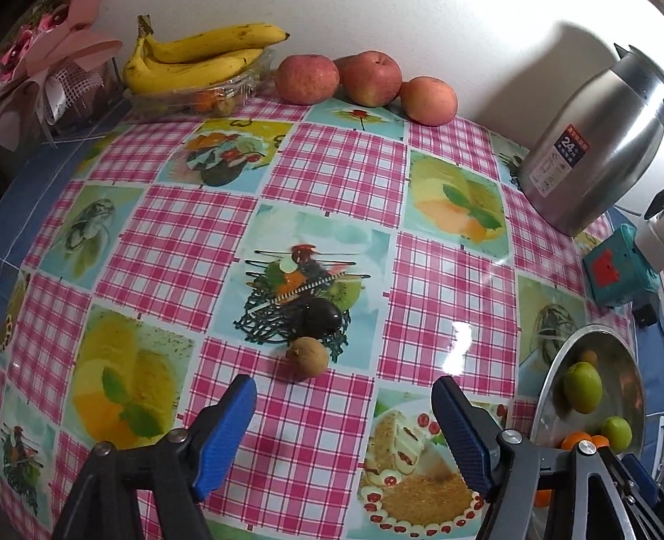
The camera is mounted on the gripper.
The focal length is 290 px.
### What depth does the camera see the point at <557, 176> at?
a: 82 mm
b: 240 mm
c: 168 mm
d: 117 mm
b: 240 mm

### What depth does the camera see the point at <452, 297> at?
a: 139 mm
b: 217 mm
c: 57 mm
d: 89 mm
b: 217 mm

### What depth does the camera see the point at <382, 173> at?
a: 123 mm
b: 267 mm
b: 267 mm

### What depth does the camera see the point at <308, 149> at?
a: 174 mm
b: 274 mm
b: 274 mm

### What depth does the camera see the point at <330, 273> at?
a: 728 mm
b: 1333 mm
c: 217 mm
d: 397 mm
c: 217 mm

